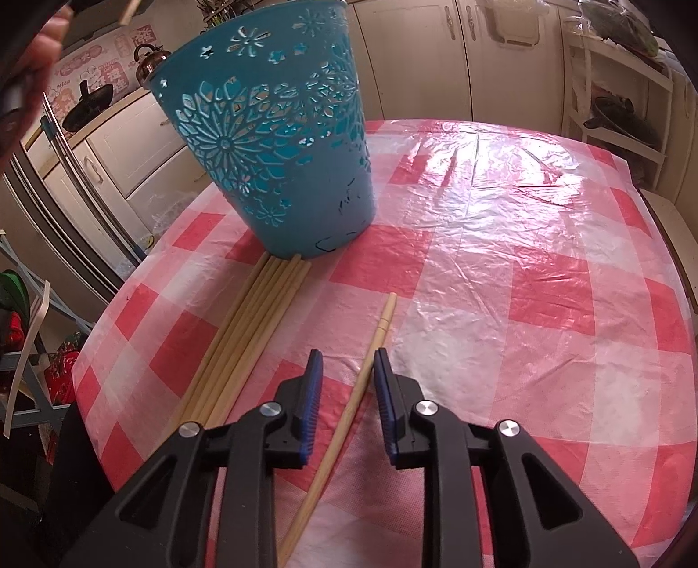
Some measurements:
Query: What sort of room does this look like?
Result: a kitchen
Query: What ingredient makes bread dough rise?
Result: yeast
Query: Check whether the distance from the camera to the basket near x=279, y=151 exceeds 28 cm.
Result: No
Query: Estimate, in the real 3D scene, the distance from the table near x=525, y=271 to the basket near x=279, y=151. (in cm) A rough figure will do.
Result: 15
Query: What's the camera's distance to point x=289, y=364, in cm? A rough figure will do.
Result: 14
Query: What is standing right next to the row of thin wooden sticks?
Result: a blue-green container with flower cutouts
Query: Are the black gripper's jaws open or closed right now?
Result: open
